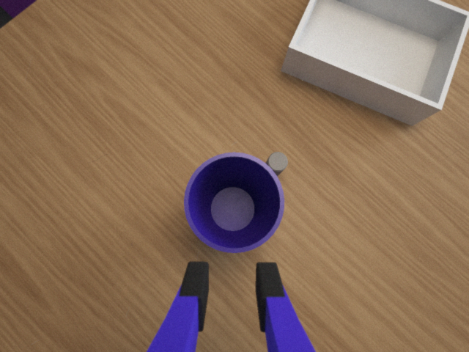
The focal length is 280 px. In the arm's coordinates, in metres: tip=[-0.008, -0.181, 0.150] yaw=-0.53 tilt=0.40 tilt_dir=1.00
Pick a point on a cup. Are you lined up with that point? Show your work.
Cup: at (234, 202)
Going straight down, the gripper lands at: (230, 252)
Offset right in the picture ≈ 0.003 m
Offset up in the picture ≈ 0.047 m
Picture right, in the arm's axes = (cos(yaw), sin(yaw)) = (cos(-0.53), sin(-0.53)) = (0.863, -0.506)
Picture up, in the arm's axes = (-sin(yaw), cos(yaw)) = (0.506, 0.863)
Move = offset right × picture right + offset up × picture up = 0.003 × (0.863, -0.506) + 0.047 × (0.506, 0.863) = (0.026, 0.039) m
Target = tip + move = (-0.008, -0.181) + (0.026, 0.039) = (0.018, -0.142) m
Length of the move = √(0.026² + 0.039²) = 0.047 m
Lined up (within 0.02 m)? 0.047 ≥ 0.02, so no
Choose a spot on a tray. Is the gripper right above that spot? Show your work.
Tray: at (382, 51)
Going straight down, the gripper lands at: (230, 252)
Offset right in the picture ≈ 0.164 m
Offset up in the picture ≈ 0.213 m
Picture right, in the arm's axes = (cos(yaw), sin(yaw)) = (cos(-0.53), sin(-0.53)) = (0.863, -0.506)
Picture up, in the arm's axes = (-sin(yaw), cos(yaw)) = (0.506, 0.863)
Move = offset right × picture right + offset up × picture up = 0.164 × (0.863, -0.506) + 0.213 × (0.506, 0.863) = (0.249, 0.101) m
Target = tip + move = (-0.008, -0.181) + (0.249, 0.101) = (0.241, -0.080) m
Length of the move = √(0.249² + 0.101²) = 0.269 m
Lined up (within 0.02 m)? 0.269 ≥ 0.02, so no
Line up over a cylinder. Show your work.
Cylinder: at (277, 162)
Going straight down, the gripper lands at: (230, 252)
Offset right in the picture ≈ 0.041 m
Offset up in the picture ≈ 0.081 m
Picture right, in the arm's axes = (cos(yaw), sin(yaw)) = (cos(-0.53), sin(-0.53)) = (0.863, -0.506)
Picture up, in the arm's axes = (-sin(yaw), cos(yaw)) = (0.506, 0.863)
Move = offset right × picture right + offset up × picture up = 0.041 × (0.863, -0.506) + 0.081 × (0.506, 0.863) = (0.076, 0.049) m
Target = tip + move = (-0.008, -0.181) + (0.076, 0.049) = (0.068, -0.132) m
Length of the move = √(0.076² + 0.049²) = 0.090 m
Lined up to begin with (within 0.02 m)? 0.090 ≥ 0.02, so no
